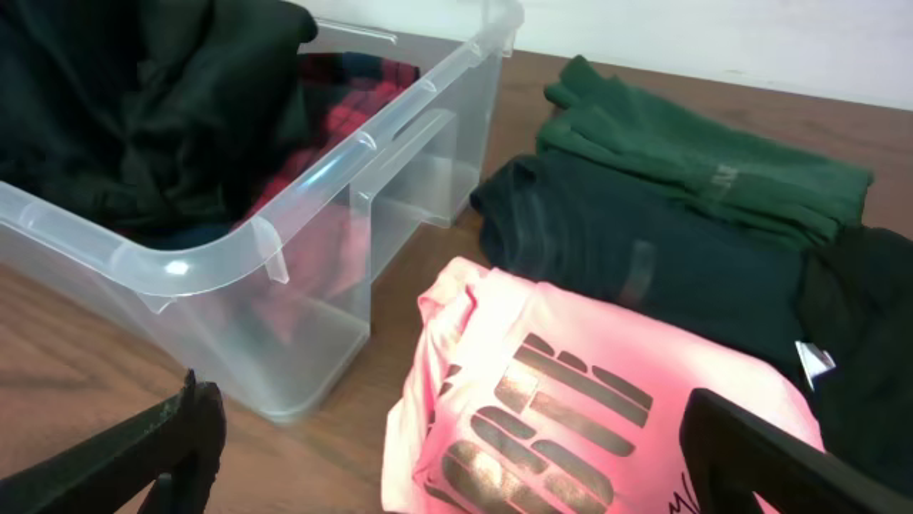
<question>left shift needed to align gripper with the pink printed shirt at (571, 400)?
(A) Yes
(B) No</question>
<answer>B</answer>
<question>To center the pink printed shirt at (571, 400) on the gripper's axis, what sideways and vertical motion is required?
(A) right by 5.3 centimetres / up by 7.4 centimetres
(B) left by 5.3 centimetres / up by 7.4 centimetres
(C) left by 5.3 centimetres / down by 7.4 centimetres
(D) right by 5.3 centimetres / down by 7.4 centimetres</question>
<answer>D</answer>
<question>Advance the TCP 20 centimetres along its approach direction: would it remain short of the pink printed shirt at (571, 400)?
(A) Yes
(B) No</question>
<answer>B</answer>
